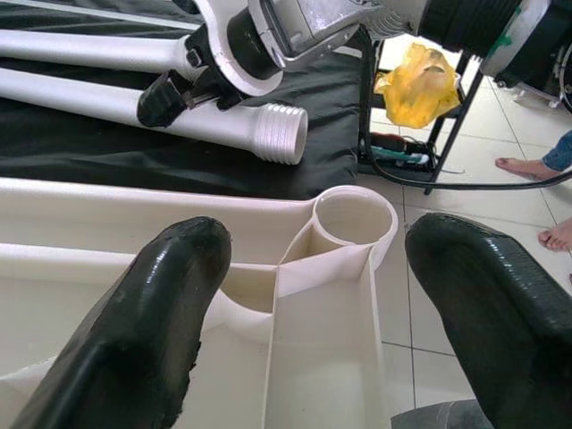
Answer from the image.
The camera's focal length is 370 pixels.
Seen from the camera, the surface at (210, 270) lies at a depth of 88mm.
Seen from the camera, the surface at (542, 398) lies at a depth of 59mm.
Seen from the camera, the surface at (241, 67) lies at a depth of 236mm.
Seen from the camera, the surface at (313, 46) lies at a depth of 215mm.
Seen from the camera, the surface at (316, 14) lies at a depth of 202mm.
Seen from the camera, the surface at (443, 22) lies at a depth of 190mm.
